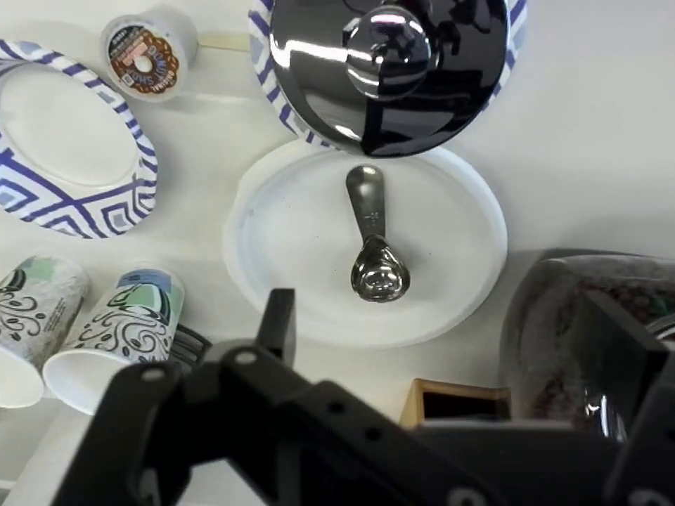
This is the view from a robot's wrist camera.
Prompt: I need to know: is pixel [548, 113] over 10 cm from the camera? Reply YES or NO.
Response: YES.

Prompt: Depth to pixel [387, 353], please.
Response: Roughly 51.9 cm.

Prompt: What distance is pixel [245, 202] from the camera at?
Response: Roughly 38.6 cm.

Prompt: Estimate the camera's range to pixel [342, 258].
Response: Roughly 43.8 cm.

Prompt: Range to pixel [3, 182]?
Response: Roughly 38.5 cm.

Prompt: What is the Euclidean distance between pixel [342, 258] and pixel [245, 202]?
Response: Roughly 9.9 cm.

